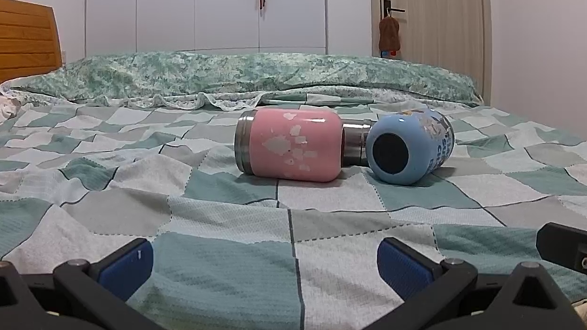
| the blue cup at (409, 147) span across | 7.7 centimetres |
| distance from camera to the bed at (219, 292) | 18.3 centimetres |
